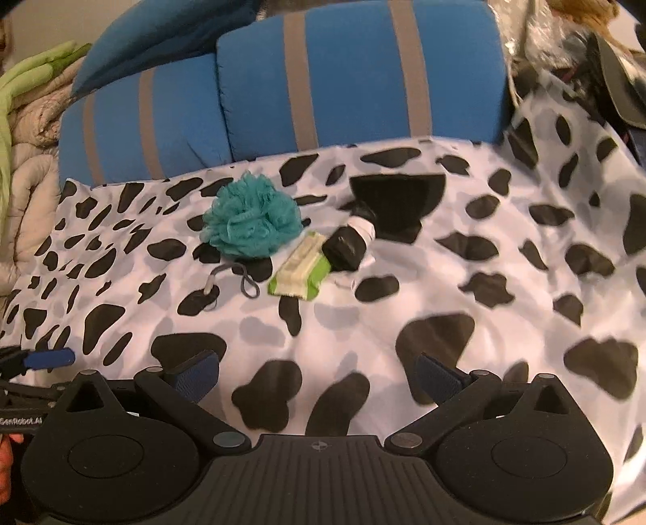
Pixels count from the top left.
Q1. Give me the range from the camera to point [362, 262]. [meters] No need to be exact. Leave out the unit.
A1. 0.35

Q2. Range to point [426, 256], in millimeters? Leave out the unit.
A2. 326

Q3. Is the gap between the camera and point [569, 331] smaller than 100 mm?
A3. No.

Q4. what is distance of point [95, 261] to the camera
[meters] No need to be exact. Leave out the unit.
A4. 0.49

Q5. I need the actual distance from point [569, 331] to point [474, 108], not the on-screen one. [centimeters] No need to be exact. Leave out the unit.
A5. 43

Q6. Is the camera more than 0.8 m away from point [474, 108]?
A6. No.

